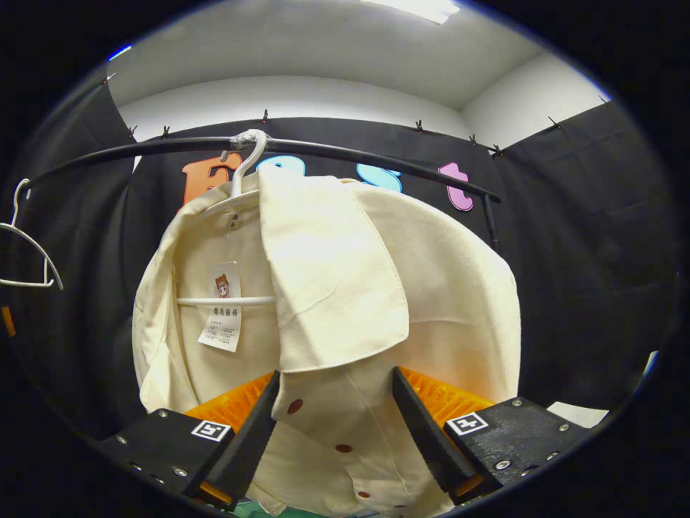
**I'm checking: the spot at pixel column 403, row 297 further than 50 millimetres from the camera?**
Yep.

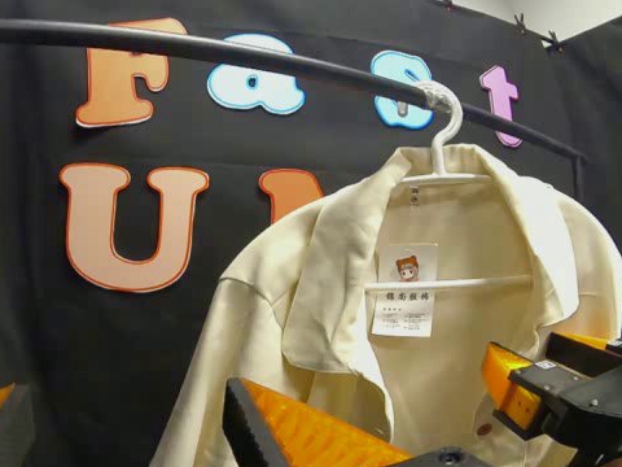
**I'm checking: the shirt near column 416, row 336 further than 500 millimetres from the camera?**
Nope.

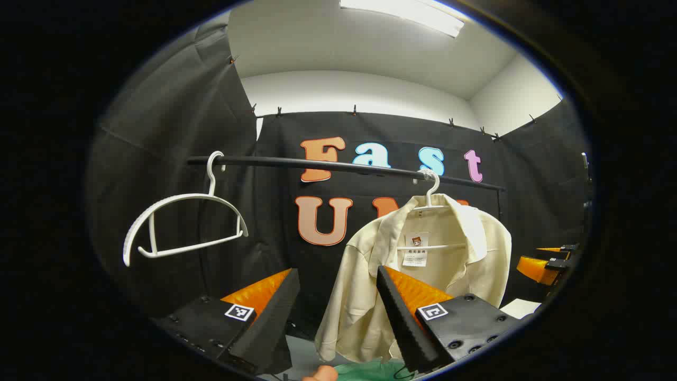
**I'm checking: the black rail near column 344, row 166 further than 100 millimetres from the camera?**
Yep.

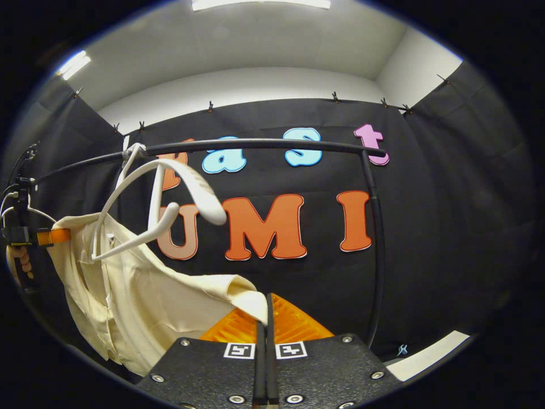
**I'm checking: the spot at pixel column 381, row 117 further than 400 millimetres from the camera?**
Yep.

